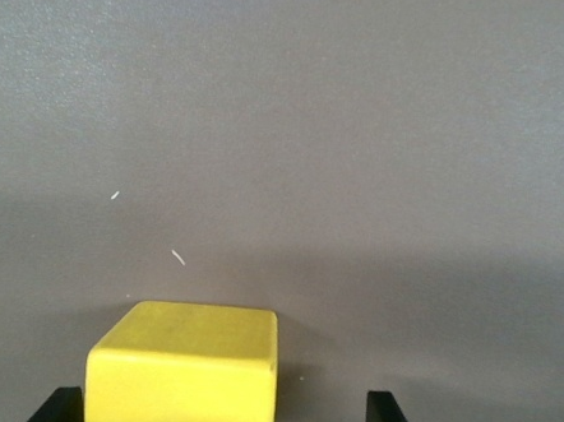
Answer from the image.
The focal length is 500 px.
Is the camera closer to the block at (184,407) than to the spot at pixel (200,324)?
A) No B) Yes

B) Yes

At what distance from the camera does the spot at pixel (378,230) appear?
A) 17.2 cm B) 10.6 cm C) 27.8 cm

A) 17.2 cm

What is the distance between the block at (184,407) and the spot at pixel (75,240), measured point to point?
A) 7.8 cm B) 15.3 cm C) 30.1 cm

A) 7.8 cm

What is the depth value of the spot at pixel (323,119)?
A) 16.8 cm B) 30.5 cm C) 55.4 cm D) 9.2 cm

A) 16.8 cm

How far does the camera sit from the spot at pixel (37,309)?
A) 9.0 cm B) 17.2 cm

B) 17.2 cm

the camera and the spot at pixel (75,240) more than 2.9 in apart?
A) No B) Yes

B) Yes

